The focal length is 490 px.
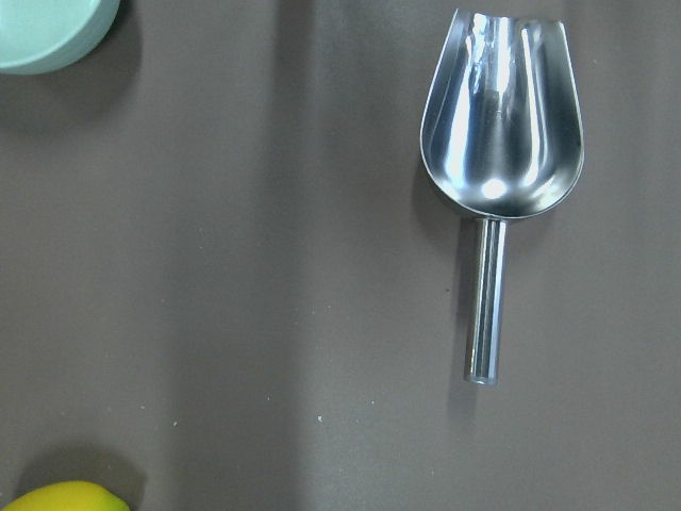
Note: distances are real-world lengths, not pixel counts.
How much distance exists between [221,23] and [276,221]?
0.461 ft

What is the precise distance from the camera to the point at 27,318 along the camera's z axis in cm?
33.3

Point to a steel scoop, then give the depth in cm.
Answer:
[500,127], 31.1 cm

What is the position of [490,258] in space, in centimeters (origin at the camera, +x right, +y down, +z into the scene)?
(8.6, 0.2, 28.4)

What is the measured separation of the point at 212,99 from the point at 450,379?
0.814 ft

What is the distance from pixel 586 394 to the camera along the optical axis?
327 millimetres

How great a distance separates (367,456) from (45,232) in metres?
0.27

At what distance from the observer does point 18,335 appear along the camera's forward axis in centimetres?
33.3

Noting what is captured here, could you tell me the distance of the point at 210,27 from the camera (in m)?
0.34

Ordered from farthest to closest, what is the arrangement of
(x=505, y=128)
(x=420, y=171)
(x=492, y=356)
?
(x=420, y=171) > (x=505, y=128) > (x=492, y=356)

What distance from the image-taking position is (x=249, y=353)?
1.086 ft

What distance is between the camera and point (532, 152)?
305 mm

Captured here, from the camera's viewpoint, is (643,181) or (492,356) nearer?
(492,356)

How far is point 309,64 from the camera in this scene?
0.33 m

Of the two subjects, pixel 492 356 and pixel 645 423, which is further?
pixel 645 423

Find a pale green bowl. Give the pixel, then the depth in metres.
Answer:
(47, 32), 0.331 metres

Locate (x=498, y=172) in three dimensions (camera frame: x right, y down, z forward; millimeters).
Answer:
(98, -51, 308)

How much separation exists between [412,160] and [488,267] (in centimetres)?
9.4

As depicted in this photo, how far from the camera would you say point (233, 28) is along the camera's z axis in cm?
33.5
